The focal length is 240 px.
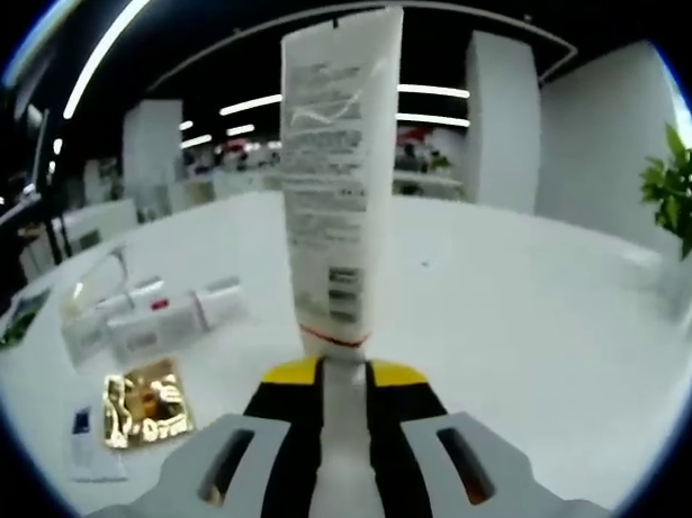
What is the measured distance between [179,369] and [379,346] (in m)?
0.147

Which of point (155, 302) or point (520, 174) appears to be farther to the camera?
point (520, 174)

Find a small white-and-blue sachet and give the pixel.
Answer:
(88,445)

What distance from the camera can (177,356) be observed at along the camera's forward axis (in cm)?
13.5

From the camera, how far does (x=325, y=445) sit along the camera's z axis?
3.62 inches

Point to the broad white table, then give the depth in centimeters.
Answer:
[529,312], 18.4 centimeters

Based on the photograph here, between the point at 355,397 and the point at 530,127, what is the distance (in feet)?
9.381

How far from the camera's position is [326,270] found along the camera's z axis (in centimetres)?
9.8

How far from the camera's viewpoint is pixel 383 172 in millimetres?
85

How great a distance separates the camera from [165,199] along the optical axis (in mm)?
3027

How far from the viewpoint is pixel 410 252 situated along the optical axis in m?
0.330

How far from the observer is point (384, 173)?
0.279 feet

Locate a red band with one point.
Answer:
[199,310]

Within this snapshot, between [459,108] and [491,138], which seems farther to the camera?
[459,108]

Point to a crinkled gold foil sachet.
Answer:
(146, 396)

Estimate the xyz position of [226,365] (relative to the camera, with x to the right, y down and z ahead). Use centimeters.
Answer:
(-8.1, 7.3, 13.7)

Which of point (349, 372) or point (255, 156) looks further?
point (255, 156)

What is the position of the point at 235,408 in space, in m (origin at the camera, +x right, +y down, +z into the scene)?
(-0.063, 0.086, 0.107)

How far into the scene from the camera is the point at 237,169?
4.430 meters

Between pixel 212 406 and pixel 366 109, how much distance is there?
0.548 feet

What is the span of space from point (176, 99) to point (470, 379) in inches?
218.81
